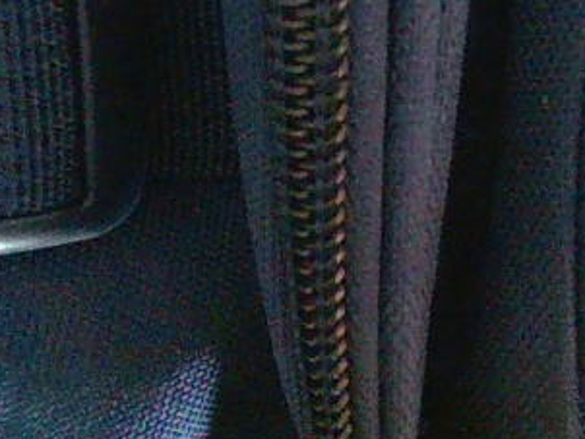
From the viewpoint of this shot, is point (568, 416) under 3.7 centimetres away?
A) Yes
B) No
B
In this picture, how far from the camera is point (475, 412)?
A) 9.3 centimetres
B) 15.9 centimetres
A
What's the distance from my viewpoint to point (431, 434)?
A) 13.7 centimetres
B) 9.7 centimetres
B
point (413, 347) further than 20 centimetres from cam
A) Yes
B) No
B
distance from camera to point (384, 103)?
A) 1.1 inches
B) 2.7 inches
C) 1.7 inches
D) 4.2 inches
B
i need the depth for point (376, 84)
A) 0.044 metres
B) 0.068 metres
B
